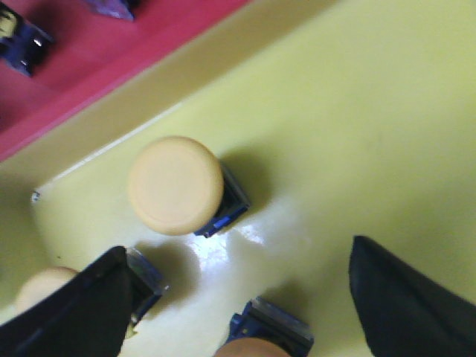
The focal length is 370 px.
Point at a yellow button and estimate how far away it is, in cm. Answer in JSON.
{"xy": [175, 178], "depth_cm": 14.3}
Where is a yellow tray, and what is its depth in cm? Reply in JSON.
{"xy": [336, 105], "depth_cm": 21.1}
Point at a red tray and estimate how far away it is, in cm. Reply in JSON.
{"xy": [100, 51], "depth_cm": 23.6}
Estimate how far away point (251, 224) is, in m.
0.211
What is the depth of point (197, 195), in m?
0.142
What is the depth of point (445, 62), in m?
0.204
